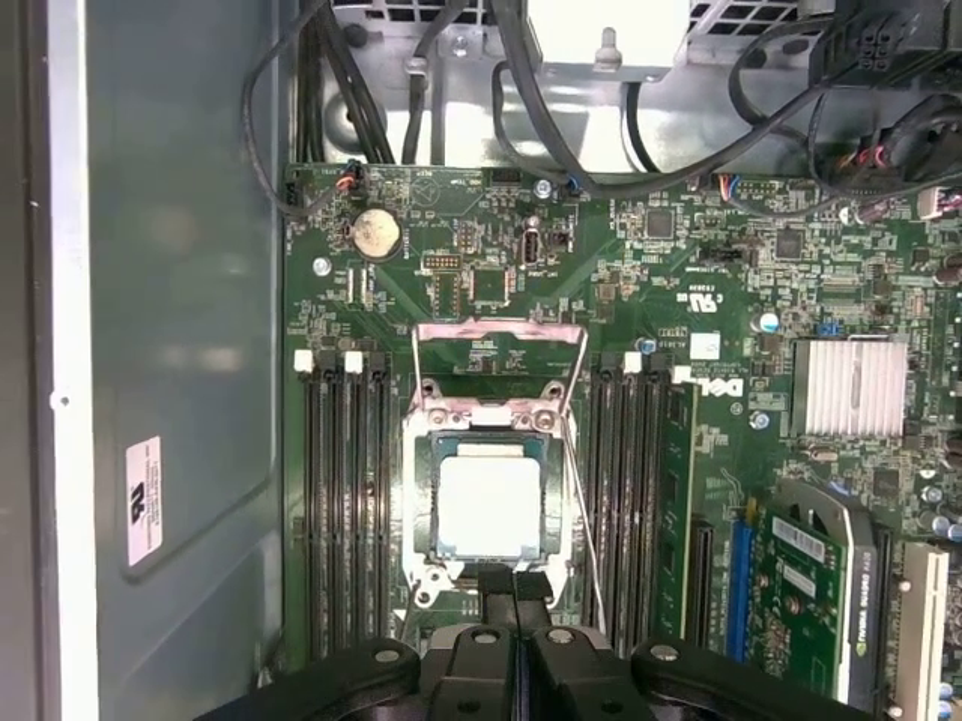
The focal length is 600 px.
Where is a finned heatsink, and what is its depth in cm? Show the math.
Location: (850, 382)
Edges: (795, 386), (906, 389)
Apparent span = √((906 - 795)² + (389 - 386)²) = 111 px
Actual span ≈ 4.7 cm
Distance from the camera = focal length × actual span / apparent span = 600 × 4.7 / 111 = 25.4 cm
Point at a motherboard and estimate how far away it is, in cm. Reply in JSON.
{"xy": [680, 382], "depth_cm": 24.9}
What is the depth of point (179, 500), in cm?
17.4
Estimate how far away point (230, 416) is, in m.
0.21
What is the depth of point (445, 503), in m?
0.26
